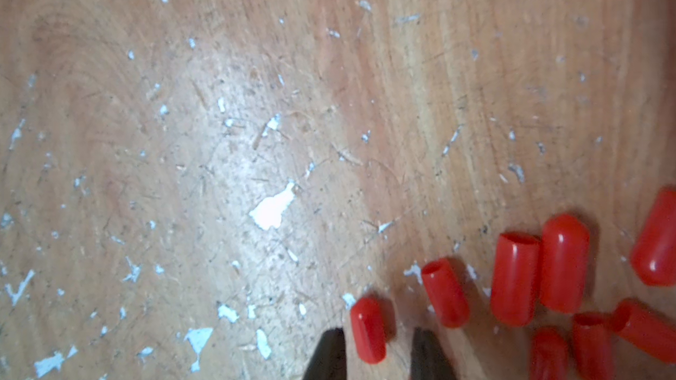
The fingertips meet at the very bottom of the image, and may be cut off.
(1) Give me the side offset to the sleeves, measured from the fingertips.
Solution: 0.007 m left
(2) How far should the end effector advance along its axis to be level with the sleeves?
Solution: 0.013 m
